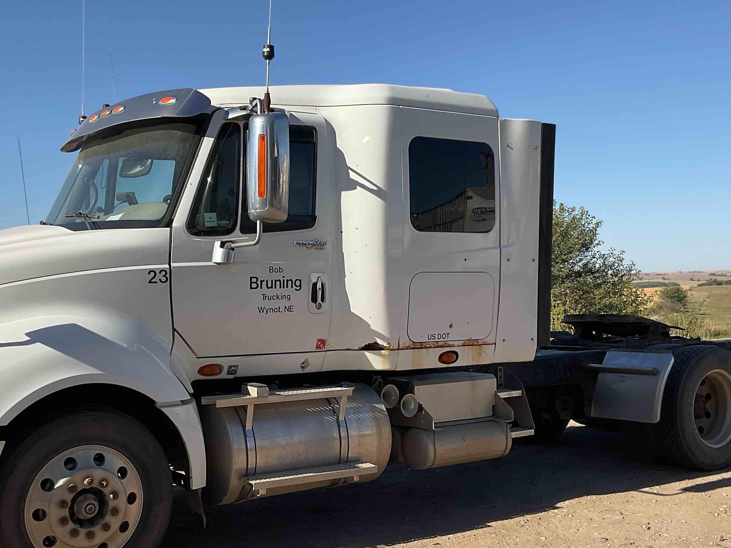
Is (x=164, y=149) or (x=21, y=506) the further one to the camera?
(x=164, y=149)

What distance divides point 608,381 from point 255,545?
3993mm

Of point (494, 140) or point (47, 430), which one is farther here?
point (494, 140)

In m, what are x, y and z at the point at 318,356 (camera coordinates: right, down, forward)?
(-0.34, 0.59, 5.73)

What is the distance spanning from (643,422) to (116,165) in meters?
5.26

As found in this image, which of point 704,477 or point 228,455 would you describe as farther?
point 704,477

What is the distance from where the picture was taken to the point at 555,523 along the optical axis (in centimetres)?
601

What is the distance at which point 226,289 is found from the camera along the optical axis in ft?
17.3

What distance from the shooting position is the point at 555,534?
5.71m

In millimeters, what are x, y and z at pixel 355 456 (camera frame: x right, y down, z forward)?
(-72, 1275, 5599)

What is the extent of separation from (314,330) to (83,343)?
1.72m

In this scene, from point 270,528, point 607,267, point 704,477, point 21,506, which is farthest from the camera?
point 607,267

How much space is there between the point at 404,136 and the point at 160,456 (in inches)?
112

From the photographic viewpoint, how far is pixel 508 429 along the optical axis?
6626mm

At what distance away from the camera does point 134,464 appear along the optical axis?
15.0ft

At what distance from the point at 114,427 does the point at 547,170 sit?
4091 mm

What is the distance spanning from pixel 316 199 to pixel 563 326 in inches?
458

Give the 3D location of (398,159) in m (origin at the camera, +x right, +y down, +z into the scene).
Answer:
(0.23, -0.82, 5.92)

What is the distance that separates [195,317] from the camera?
203 inches

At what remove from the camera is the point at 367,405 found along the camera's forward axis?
5773 millimetres

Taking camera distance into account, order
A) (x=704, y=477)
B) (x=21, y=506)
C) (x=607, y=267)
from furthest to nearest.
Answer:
(x=607, y=267) → (x=704, y=477) → (x=21, y=506)

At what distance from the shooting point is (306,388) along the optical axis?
555 centimetres

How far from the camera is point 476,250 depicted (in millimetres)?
6376
